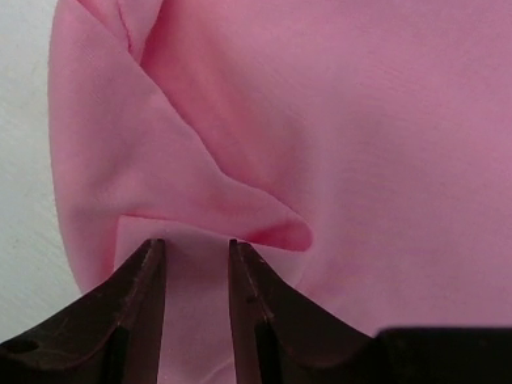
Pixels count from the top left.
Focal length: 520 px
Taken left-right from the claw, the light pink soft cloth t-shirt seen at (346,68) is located 4.6 centimeters right.
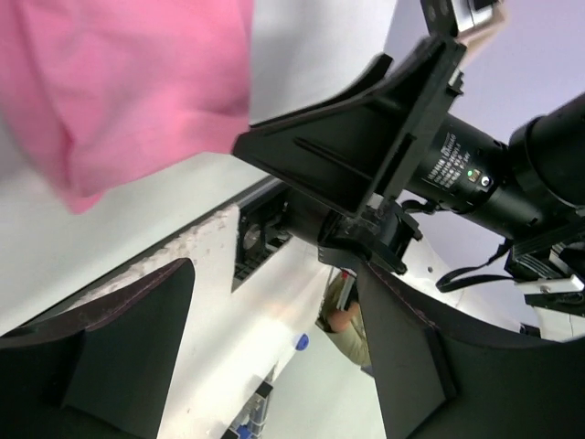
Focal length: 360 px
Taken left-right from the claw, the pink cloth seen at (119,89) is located 8.0 centimeters left.
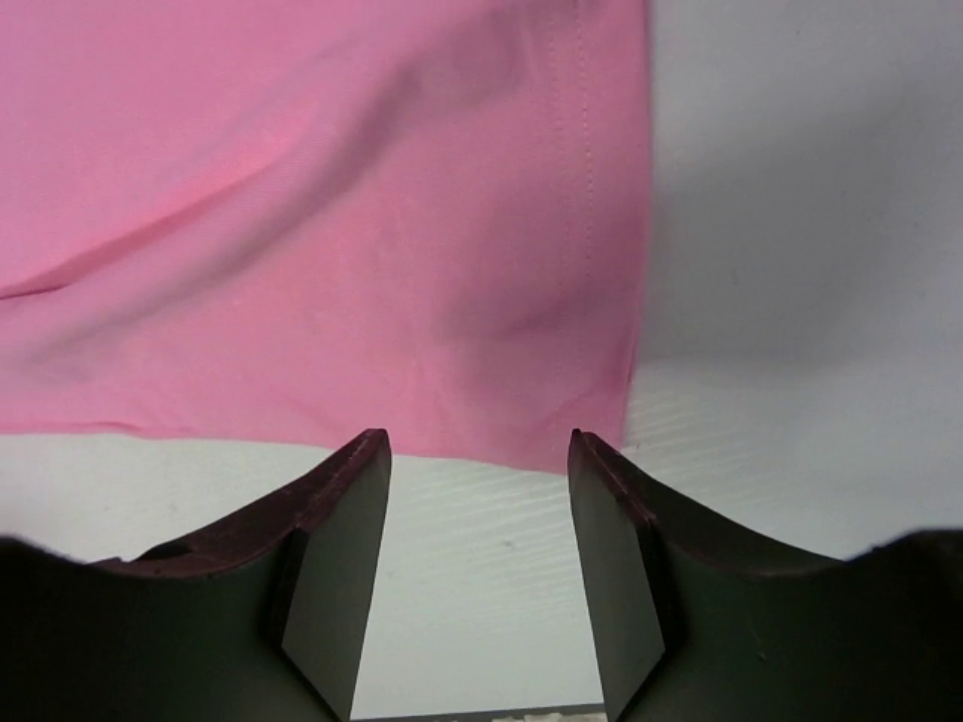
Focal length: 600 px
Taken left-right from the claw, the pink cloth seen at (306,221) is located 4.8 centimeters left.
